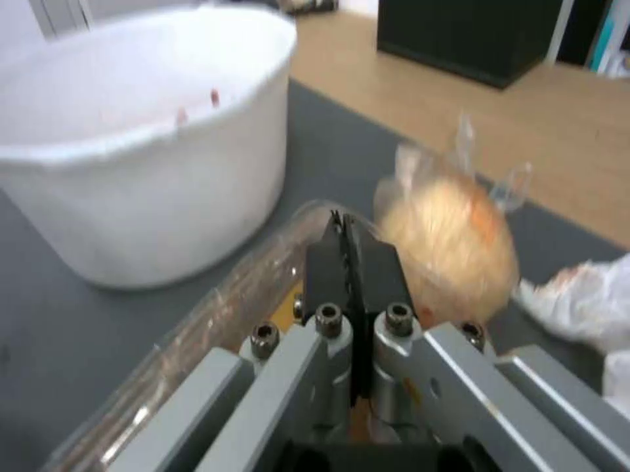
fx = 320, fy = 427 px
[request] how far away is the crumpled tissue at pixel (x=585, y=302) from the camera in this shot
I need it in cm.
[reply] roughly 17.4 cm
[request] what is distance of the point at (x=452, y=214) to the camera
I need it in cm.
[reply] roughly 16.9 cm
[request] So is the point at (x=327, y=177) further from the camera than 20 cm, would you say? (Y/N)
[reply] Y
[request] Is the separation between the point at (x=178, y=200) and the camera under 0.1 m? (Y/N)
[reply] N
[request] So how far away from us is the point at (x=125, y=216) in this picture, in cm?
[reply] roughly 17.7 cm
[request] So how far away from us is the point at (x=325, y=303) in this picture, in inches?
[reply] roughly 3.8 in
